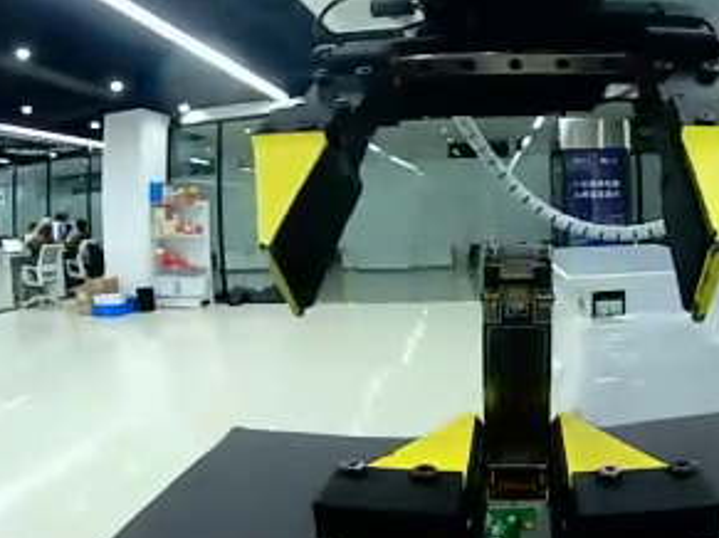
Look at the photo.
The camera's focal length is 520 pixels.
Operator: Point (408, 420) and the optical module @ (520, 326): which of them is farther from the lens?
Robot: Point (408, 420) is the more distant one.
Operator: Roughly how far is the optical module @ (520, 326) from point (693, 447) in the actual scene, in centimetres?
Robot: About 55 cm.
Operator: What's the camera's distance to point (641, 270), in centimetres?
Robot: It's roughly 211 cm from the lens.
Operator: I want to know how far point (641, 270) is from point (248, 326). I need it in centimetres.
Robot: Roughly 373 cm.
